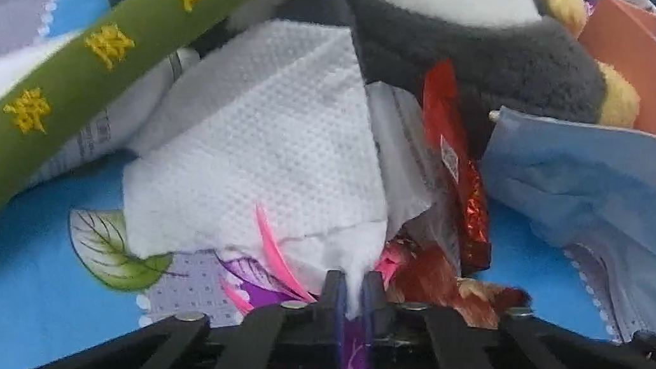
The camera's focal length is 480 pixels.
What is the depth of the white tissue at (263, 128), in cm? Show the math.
Real span ≈ 10.5 cm
Endpoints: (248, 257), (277, 21)
Span in the image = sqrt((277 - 248)^2 + (257 - 21)^2) = 238 px
Distance from the camera = focal length * real span / span in the image = 480 * 10.5 / 238 = 21.2 cm
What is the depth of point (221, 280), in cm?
18.3
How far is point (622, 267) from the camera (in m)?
0.240
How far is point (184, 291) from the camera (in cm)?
17.4
